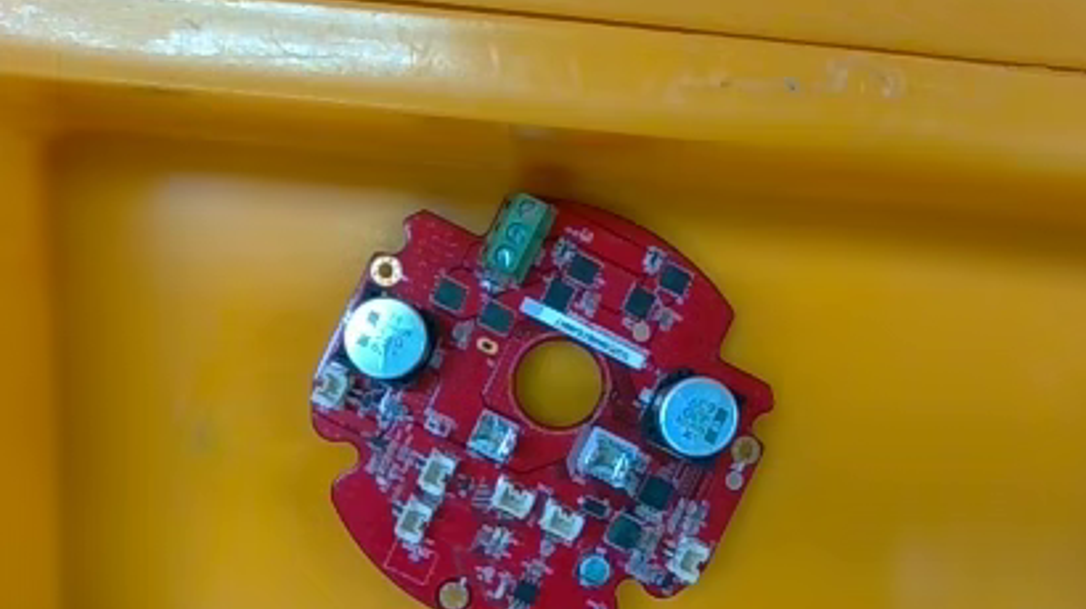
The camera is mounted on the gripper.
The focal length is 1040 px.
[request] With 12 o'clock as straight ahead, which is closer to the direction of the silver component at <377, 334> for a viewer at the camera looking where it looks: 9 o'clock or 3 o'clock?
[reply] 9 o'clock.
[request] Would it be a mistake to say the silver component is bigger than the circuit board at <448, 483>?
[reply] Yes.
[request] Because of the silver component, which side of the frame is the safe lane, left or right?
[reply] Right.
